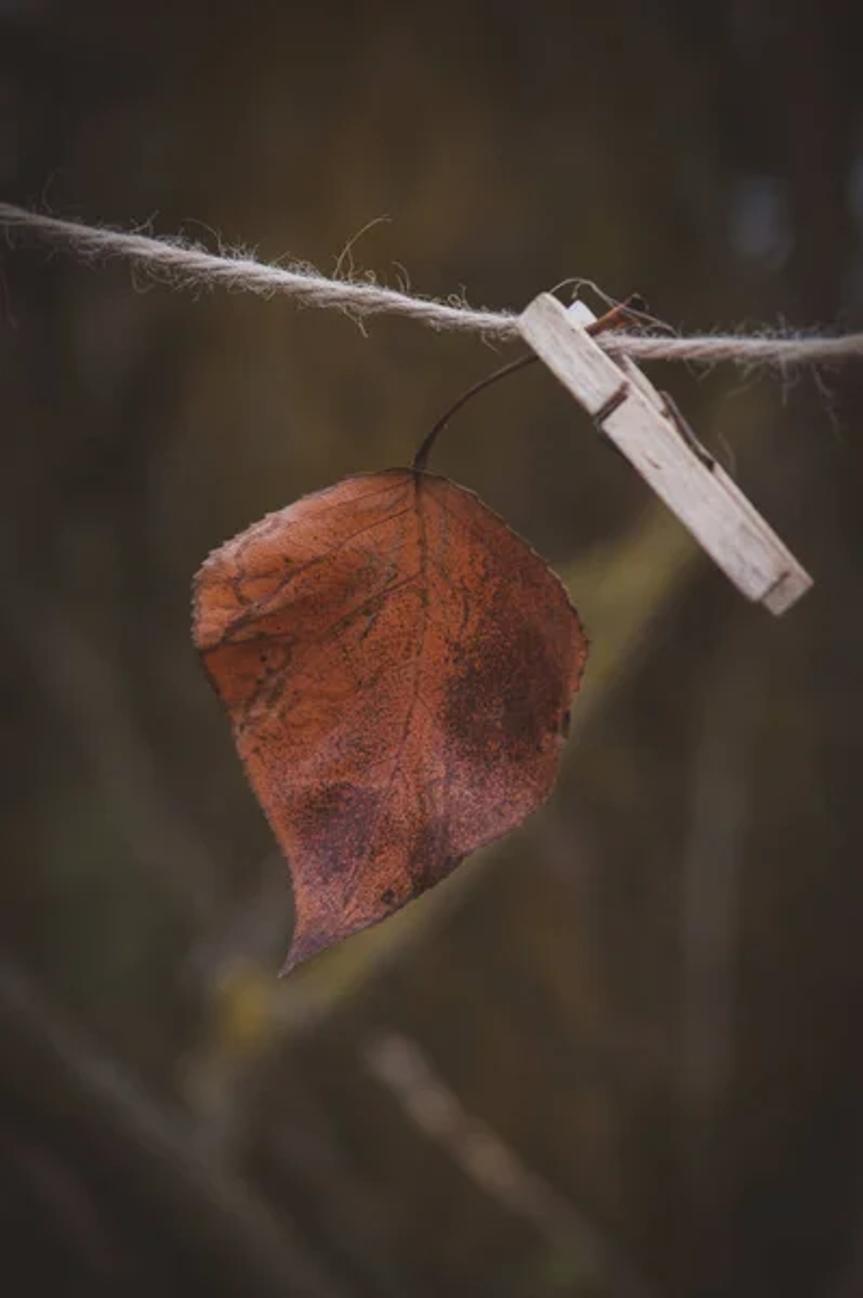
I'd like to know the distance between the leaf stem at (520, 364) and the brown leaf at (386, 686). (Unit: millimeters) -> 41
Please estimate the real-world length of the wooden clothespin at (665, 455), taking its longest visible dimension. (Unit: millimeters) -> 44
Find the depth of the leaf stem at (520, 364). (Unit: millimeters) -> 182
Would you mind estimating how wide the brown leaf at (386, 686) is in millimeters? -> 42
How broad is the leaf stem at (520, 364) in millimeters? -> 1
the wooden clothespin at (665, 455) how wide
(Unit: millimeters) -> 6
distance from camera to the brown leaf at (386, 686) in millimeters? -> 182
